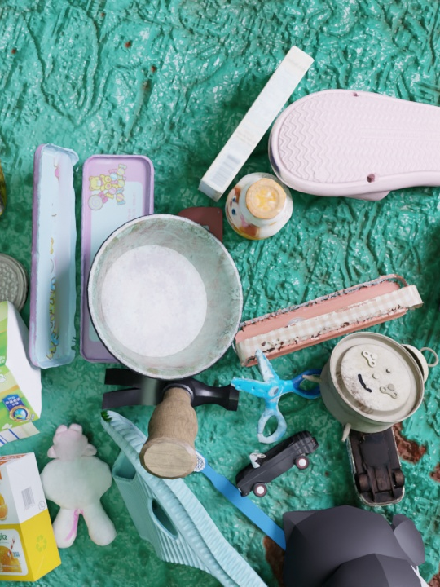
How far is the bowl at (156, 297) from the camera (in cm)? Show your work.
Opposite edges: (164, 214), (165, 380)
Physical span ≈ 15.9 cm
Span in pixels = sqrt((165 - 164)^2 + (380 - 214)^2) = 166 px
Focal length ≈ 750 px
Distance from the camera = focal length * physical span / span in pixels = 750 * 15.9 / 166 = 71.8 cm
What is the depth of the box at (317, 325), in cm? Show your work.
Opposite edges: (234, 348), (416, 287)
Physical span ≈ 18.7 cm
Span in pixels = sqrt((416 - 234)^2 + (348 - 287)^2) = 192 px
Distance from the camera = focal length * physical span / span in pixels = 750 * 18.7 / 192 = 73.0 cm
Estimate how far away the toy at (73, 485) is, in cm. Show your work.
Opposite edges: (61, 424), (70, 546)
Physical span ≈ 12.4 cm
Span in pixels = sqrt((70 - 61)^2 + (546 - 424)^2) = 122 px
Distance from the camera = focal length * physical span / span in pixels = 750 * 12.4 / 122 = 76.2 cm
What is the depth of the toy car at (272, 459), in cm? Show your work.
Opposite edges: (239, 489), (316, 439)
Physical span ≈ 9.2 cm
Span in pixels = sqrt((316 - 239)^2 + (489 - 439)^2) = 92 px
Distance from the camera = focal length * physical span / span in pixels = 750 * 9.2 / 92 = 75.0 cm
